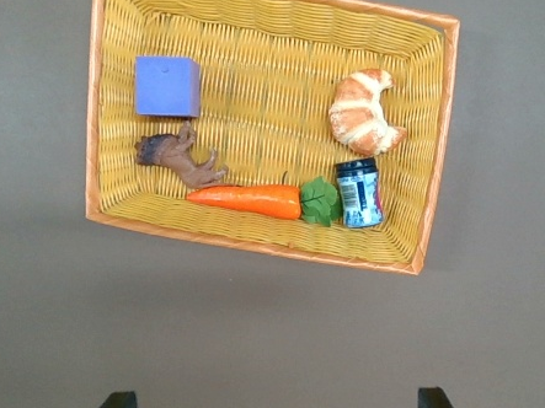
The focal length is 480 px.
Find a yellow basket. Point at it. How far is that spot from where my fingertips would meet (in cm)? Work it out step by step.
Where the fingertips would meet: pixel (280, 396), depth ≈ 16.4 cm
Yellow basket: pixel (272, 48), depth ≈ 57.2 cm
Ahead = object depth - fingertip depth = 57.2 - 16.4 = 40.8 cm
Right of the fingertips ≈ -3.6 cm
Down from the fingertips ≈ -27.0 cm
Total distance = √(ahead² + right² + down²) = √(40.8² + (-3.6)² + (-27.0)²) = 49.1 cm
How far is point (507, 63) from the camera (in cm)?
57.6
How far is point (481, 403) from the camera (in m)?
0.641
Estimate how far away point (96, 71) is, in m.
0.513
